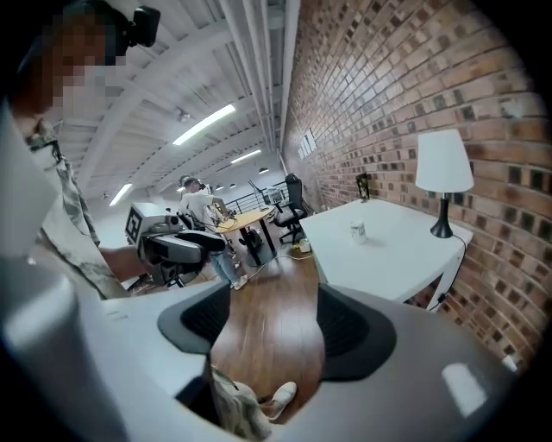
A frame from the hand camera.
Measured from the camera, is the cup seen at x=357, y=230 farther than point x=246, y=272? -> no
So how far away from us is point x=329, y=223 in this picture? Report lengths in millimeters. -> 809
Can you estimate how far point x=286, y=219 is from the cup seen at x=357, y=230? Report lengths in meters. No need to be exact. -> 1.74
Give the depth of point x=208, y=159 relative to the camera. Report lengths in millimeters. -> 3988
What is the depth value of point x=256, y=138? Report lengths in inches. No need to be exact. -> 156
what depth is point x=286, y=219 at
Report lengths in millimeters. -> 2219
